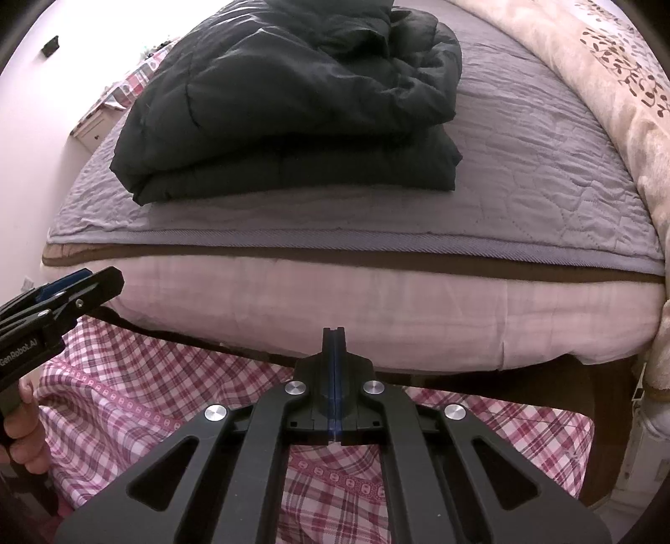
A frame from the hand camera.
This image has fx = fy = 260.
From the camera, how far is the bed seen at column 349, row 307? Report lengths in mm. The bed seen at column 349, row 307 is at a depth of 151 mm.
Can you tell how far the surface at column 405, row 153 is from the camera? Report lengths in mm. The distance from the camera to the surface at column 405, row 153 is 138 mm.
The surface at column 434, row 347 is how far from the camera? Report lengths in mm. The surface at column 434, row 347 sits 140 mm from the camera.
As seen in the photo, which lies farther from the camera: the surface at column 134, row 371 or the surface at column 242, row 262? Depth comparison of the surface at column 134, row 371 and the surface at column 242, row 262: the farther is the surface at column 134, row 371.
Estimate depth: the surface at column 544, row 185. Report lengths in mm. The surface at column 544, row 185 lies at roughly 143 mm from the camera.
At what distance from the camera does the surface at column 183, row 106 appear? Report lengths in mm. Seen from the camera, the surface at column 183, row 106 lies at a depth of 107 mm.
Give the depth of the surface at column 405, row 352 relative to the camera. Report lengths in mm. Looking through the camera, the surface at column 405, row 352 is about 145 mm away.
